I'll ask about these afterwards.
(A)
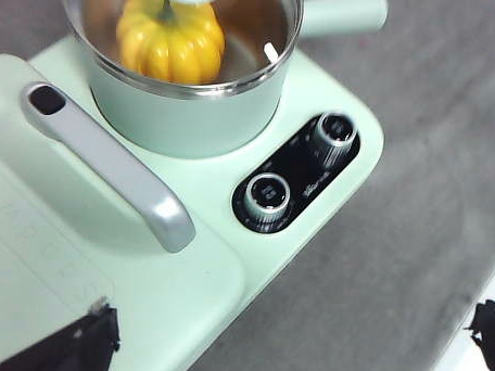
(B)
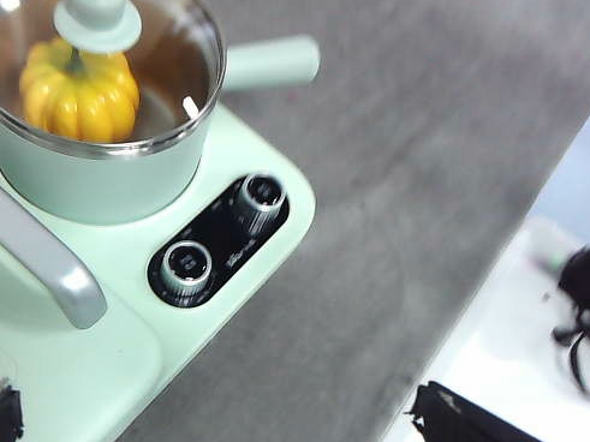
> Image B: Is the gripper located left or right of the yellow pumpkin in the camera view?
right
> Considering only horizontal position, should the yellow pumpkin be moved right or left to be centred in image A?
right
